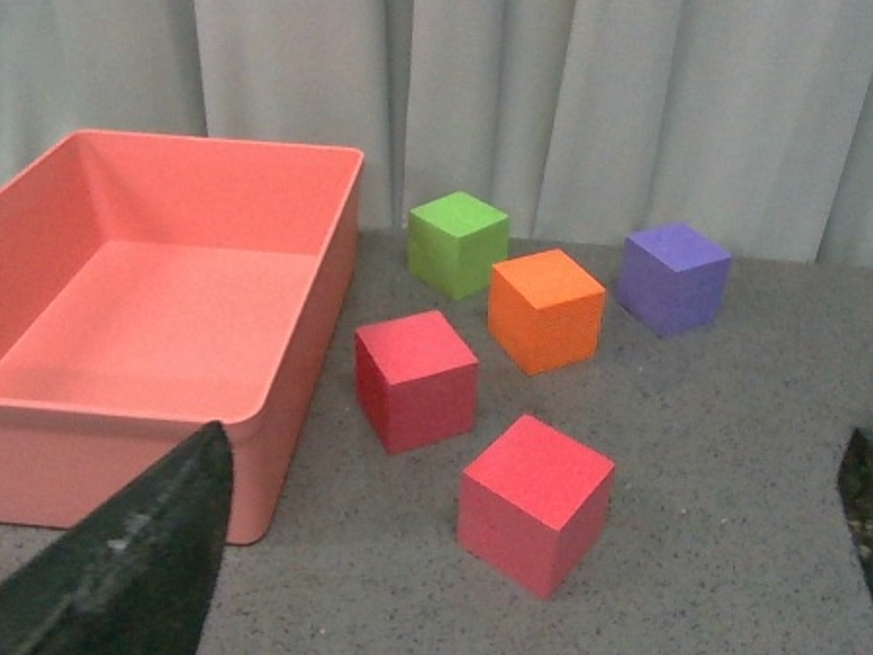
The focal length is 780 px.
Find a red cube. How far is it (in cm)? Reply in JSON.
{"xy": [533, 500], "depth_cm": 39.0}
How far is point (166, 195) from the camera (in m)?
0.66
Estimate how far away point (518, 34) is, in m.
0.64
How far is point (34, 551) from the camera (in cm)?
41.4
